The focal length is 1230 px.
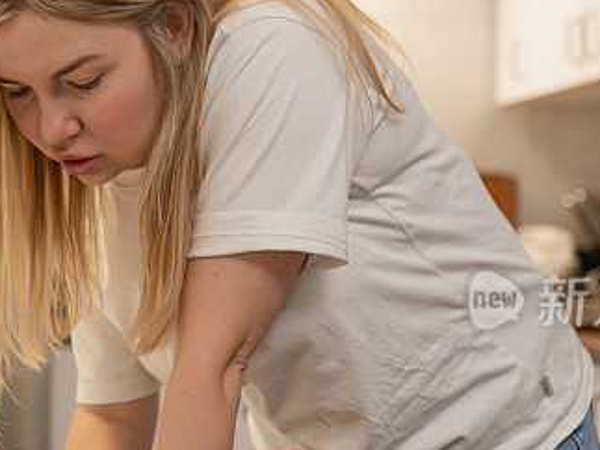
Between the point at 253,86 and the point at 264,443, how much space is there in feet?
1.63

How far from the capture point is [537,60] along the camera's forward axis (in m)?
3.55

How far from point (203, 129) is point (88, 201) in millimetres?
213

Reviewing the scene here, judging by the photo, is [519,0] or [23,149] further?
[519,0]

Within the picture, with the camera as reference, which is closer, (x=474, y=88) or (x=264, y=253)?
(x=264, y=253)

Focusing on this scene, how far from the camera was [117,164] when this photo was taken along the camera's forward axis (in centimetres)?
104

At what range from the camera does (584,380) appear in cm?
125

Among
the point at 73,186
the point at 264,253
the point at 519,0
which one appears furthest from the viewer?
the point at 519,0

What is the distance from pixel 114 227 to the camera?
3.83 ft

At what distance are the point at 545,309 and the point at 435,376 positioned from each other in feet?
0.64

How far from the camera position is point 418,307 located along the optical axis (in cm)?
112

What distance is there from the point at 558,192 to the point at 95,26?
2996mm

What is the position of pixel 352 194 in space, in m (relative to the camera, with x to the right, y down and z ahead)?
(0.04, -0.03, 1.10)

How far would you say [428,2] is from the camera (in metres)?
3.78

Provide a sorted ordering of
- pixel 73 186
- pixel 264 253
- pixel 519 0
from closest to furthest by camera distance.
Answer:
pixel 264 253 < pixel 73 186 < pixel 519 0

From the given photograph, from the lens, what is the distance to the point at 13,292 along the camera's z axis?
116 centimetres

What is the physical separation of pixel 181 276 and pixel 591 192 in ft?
9.61

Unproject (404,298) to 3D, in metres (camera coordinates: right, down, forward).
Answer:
(0.09, 0.07, 1.11)

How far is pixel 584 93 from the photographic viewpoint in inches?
141

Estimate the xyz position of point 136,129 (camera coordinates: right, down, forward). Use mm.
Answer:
(-135, -79, 1007)

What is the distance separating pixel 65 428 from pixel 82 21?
72.9 inches

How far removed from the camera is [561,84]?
3.41m

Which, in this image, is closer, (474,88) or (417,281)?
(417,281)
